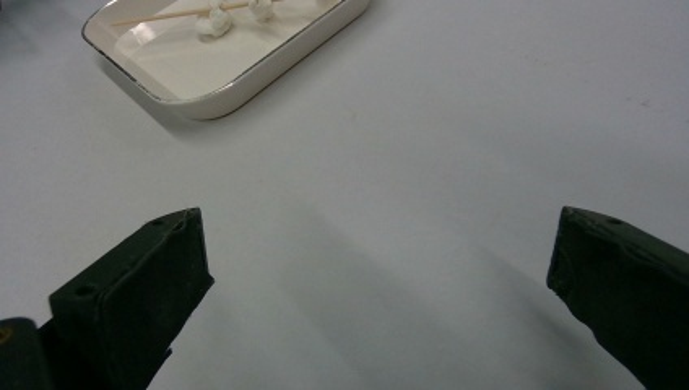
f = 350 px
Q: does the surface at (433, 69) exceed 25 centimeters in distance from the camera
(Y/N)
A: N.
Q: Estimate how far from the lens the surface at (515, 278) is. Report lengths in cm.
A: 11.0 centimeters.
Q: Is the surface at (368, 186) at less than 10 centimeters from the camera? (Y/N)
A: N.
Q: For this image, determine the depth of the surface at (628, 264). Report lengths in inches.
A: 2.5 inches.
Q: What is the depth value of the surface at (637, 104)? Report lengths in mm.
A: 139 millimeters.
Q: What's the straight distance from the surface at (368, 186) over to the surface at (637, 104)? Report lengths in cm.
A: 11.2 centimeters.
